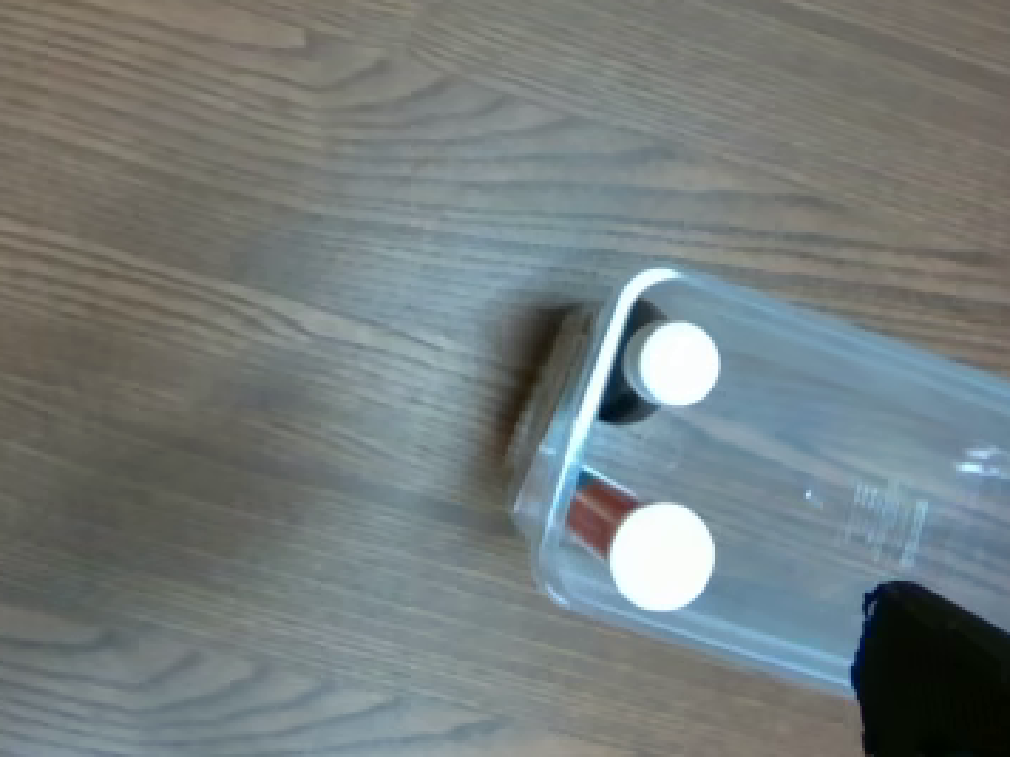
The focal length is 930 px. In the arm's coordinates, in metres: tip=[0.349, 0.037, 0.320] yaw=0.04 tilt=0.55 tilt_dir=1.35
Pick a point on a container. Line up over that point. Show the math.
Container: at (869, 466)
Spot straight below the gripper: (301, 413)
Error right in the image ~ 0.279 m
Error up in the image ~ -0.026 m
Image right, in the arm's axes = (cos(yaw), sin(yaw)) = (cos(0.04), sin(0.04)) = (0.999, 0.040)
Image up, in the arm's axes = (-sin(yaw), cos(yaw)) = (-0.040, 0.999)
Move = error right * image right + error up * image up = 0.279 * (0.999, 0.040) + (-0.026) * (-0.040, 0.999) = (0.280, -0.015) m
New position = tip + move = (0.349, 0.037) + (0.280, -0.015) = (0.629, 0.022) m
Length of the move = sqrt(0.280**2 + (-0.015)**2) = 0.280 m
Lined up before moving (within 0.02 m)? 0.280 >= 0.02, so no
